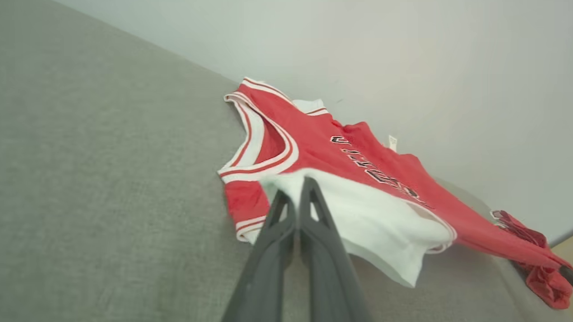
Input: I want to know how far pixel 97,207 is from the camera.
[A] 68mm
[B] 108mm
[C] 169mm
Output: [C]
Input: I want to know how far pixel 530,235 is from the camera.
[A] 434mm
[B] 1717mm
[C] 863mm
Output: [A]
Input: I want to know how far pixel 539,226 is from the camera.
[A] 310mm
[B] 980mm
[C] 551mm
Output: [B]
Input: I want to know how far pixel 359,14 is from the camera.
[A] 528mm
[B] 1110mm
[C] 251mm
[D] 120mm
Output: [A]
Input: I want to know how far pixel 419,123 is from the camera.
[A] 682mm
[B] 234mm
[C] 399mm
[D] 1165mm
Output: [A]
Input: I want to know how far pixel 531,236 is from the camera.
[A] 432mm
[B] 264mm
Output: [A]
